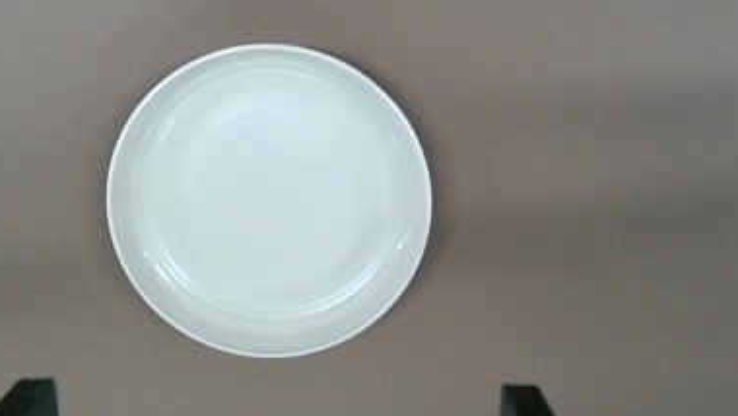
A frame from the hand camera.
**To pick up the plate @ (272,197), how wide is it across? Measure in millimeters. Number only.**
198

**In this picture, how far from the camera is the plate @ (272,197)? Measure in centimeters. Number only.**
48.1

